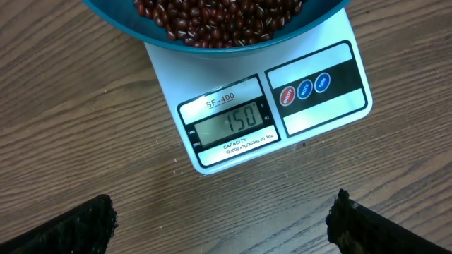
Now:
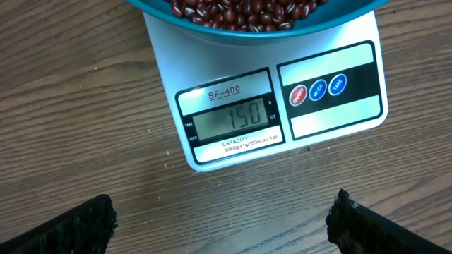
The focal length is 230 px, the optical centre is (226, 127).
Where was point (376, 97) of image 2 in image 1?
[360, 90]
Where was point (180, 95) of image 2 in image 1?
[181, 107]
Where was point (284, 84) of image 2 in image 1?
[273, 87]
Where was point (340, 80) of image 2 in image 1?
[324, 78]
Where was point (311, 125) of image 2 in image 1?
[302, 121]
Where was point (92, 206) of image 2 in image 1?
on the gripper
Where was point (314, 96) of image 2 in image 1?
[302, 95]
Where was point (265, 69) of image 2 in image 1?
[255, 76]
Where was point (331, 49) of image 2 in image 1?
[312, 52]
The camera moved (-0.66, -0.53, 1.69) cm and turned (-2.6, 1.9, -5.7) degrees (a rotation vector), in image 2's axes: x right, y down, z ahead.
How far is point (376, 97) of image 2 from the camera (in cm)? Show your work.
In image 1: (360, 90)
Lens distortion: small
Without the rotation = (360, 90) rotated by (2.6, -1.9, 5.7) degrees = (354, 93)
Disparity in x = 354 − 376 = -22 px
Pixels from centre = 354 − 226 = 128 px
Depth = (focal length × move right − pixels from centre × move ahead) / disparity = (230 × (-0.66) − 128 × 1.69) / (-22) = (-151.8 − 216.32) / (-22) = -368.12 / (-22) = 16.7 cm
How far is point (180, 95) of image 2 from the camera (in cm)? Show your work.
In image 1: (181, 107)
Lens distortion: small
Without the rotation = (181, 107) rotated by (2.6, -1.9, 5.7) degrees = (176, 91)
Disparity in x = 176 − 180 = -4 px, too small to triangulate
Depth ≈ 16.1 cm
